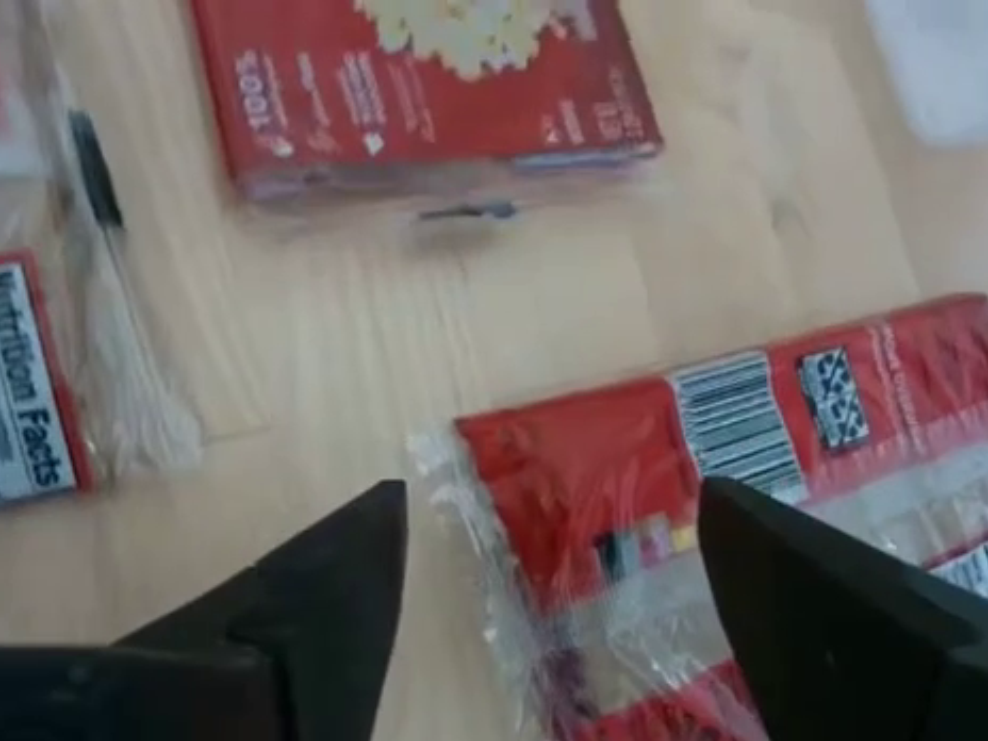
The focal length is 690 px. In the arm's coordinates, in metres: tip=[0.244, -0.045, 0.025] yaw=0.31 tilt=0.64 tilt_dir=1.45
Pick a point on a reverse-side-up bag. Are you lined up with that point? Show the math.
Reverse-side-up bag: at (759, 469)
Going straight down, the gripper lands at: (499, 510)
Error right in the image ≈ 0.059 m
Error up in the image ≈ 0.010 m
Image right, in the arm's axes = (cos(yaw), sin(yaw)) = (cos(0.31), sin(0.31)) = (0.952, 0.305)
Image up, in the arm's axes = (-sin(yaw), cos(yaw)) = (-0.305, 0.952)
Move = error right × image right + error up × image up = 0.059 × (0.952, 0.305) + 0.010 × (-0.305, 0.952) = (0.053, 0.028) m
Goal = tip + move = (0.244, -0.045) + (0.053, 0.028) = (0.297, -0.017) m
Distance to move = √(0.053² + 0.028²) = 0.060 m
Lined up (within 0.02 m)? 0.060 ≥ 0.02, so no
